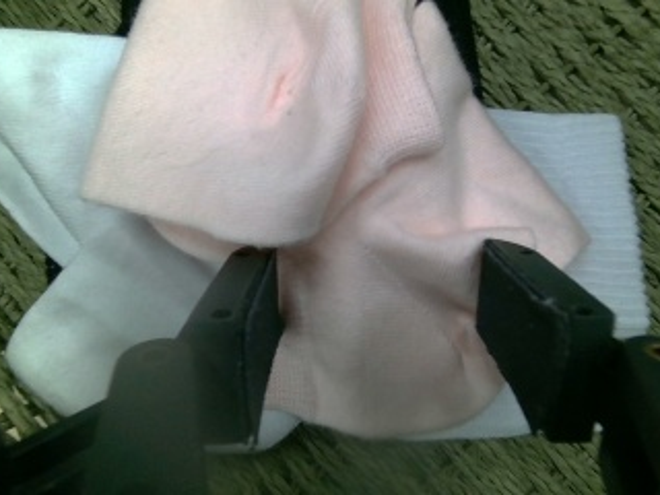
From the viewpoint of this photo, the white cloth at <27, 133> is 12.8 centimeters away.
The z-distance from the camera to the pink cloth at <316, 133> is 8.4 centimeters.
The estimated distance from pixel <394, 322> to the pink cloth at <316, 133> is 4.2 centimeters.
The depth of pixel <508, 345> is 8.3 centimeters.
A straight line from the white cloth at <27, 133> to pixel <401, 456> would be 14.9 centimeters long.
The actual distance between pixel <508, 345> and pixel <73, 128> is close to 12.9 centimeters.
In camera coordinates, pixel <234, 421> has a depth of 7.1 centimeters.
